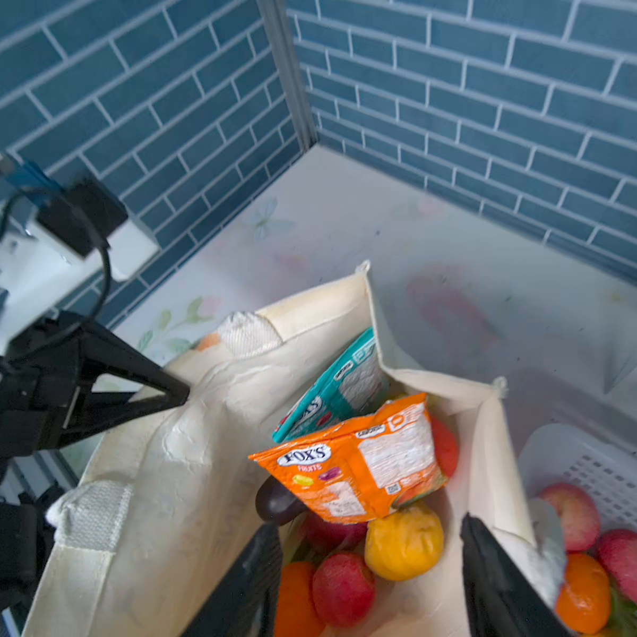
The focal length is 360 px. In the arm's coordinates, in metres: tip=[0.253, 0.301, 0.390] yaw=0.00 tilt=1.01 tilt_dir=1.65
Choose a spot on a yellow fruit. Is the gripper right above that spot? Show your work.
Yellow fruit: at (403, 543)
Going straight down, the gripper lands at: (399, 555)
Error right in the picture ≈ 0.005 m
Error up in the picture ≈ 0.009 m
Picture right, in the arm's axes = (cos(yaw), sin(yaw)) = (cos(0.00), sin(0.00)) = (1.000, 0.000)
Picture up, in the arm's axes = (-sin(yaw), cos(yaw)) = (0.000, 1.000)
Move = error right · picture right + error up · picture up = 0.005 · (1.000, 0.000) + 0.009 · (0.000, 1.000) = (0.005, 0.009) m
New position = tip + move = (0.253, 0.301) + (0.005, 0.009) = (0.258, 0.310) m
Distance to move = √(0.005² + 0.009²) = 0.010 m
Lined up (within 0.02 m)? 0.010 < 0.02, so yes
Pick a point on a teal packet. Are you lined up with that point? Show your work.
Teal packet: at (341, 386)
Going straight down, the gripper lands at: (399, 555)
Error right in the picture ≈ -0.045 m
Error up in the picture ≈ 0.130 m
Picture right, in the arm's axes = (cos(yaw), sin(yaw)) = (cos(0.00), sin(0.00)) = (1.000, 0.000)
Picture up, in the arm's axes = (-sin(yaw), cos(yaw)) = (0.000, 1.000)
Move = error right · picture right + error up · picture up = -0.045 · (1.000, 0.000) + 0.130 · (0.000, 1.000) = (-0.045, 0.130) m
New position = tip + move = (0.253, 0.301) + (-0.045, 0.130) = (0.208, 0.431) m
Distance to move = √((-0.045)² + 0.130²) = 0.138 m
Lined up (within 0.02 m)? 0.138 ≥ 0.02, so no
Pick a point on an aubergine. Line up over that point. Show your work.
Aubergine: at (277, 505)
Going straight down, the gripper lands at: (399, 555)
Error right in the picture ≈ -0.109 m
Error up in the picture ≈ 0.038 m
Picture right, in the arm's axes = (cos(yaw), sin(yaw)) = (cos(0.00), sin(0.00)) = (1.000, 0.000)
Picture up, in the arm's axes = (-sin(yaw), cos(yaw)) = (0.000, 1.000)
Move = error right · picture right + error up · picture up = -0.109 · (1.000, 0.000) + 0.038 · (0.000, 1.000) = (-0.109, 0.038) m
New position = tip + move = (0.253, 0.301) + (-0.109, 0.038) = (0.144, 0.339) m
Distance to move = √((-0.109)² + 0.038²) = 0.115 m
Lined up already (within 0.02 m)? 0.115 ≥ 0.02, so no
